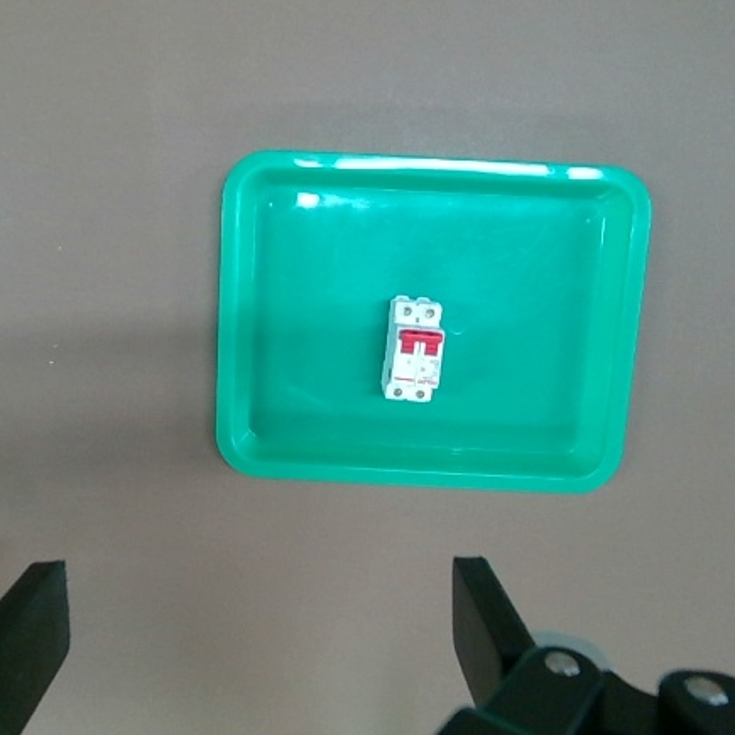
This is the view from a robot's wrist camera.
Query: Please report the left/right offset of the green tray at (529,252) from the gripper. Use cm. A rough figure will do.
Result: 20 centimeters to the right
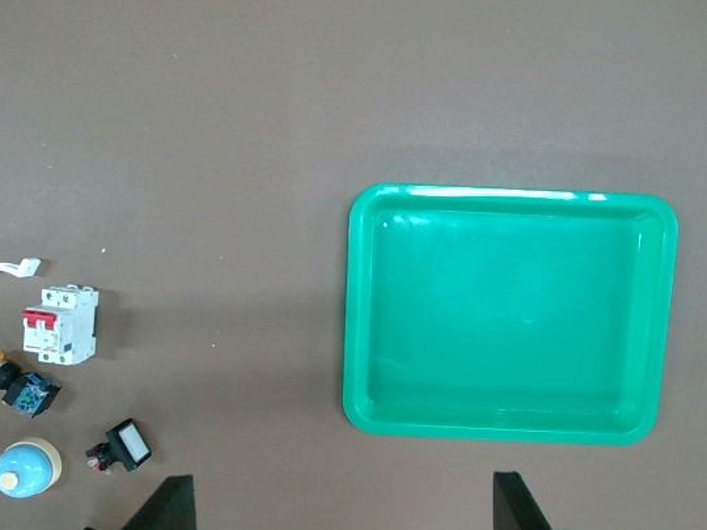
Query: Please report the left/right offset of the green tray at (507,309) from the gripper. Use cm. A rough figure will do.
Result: 15 centimeters to the right
